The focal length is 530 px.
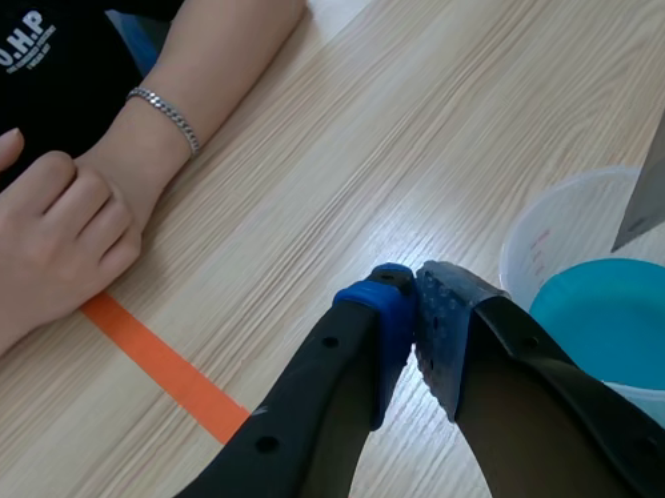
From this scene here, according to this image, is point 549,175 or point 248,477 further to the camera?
point 549,175

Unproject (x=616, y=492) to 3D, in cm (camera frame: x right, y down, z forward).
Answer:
(3.4, 2.9, 5.9)

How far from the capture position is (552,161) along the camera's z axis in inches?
12.31

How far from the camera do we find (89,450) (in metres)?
0.300

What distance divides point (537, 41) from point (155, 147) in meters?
0.292

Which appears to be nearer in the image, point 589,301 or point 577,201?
point 577,201

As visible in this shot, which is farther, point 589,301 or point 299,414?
point 589,301

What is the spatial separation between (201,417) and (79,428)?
8.0 cm

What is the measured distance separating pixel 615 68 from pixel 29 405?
0.436m

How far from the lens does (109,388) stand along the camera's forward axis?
32.2 cm

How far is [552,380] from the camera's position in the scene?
0.243ft

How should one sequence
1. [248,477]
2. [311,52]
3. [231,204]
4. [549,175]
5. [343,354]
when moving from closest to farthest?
1. [248,477]
2. [343,354]
3. [549,175]
4. [231,204]
5. [311,52]

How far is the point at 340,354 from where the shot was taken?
8.6cm

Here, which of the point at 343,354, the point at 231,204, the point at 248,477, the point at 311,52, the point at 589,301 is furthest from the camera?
the point at 311,52

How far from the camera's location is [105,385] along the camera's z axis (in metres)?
0.323

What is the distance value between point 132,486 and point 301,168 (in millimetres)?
226

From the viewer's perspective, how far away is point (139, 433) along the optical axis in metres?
0.296

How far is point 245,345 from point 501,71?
262 millimetres

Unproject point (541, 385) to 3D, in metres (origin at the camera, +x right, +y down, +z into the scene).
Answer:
(0.031, 0.020, 0.075)

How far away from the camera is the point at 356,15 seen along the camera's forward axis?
18.87 inches

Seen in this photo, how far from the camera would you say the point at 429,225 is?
12.38 inches

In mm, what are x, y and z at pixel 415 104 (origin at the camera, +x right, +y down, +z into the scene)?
(61, -106, 383)

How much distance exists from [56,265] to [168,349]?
0.082 metres
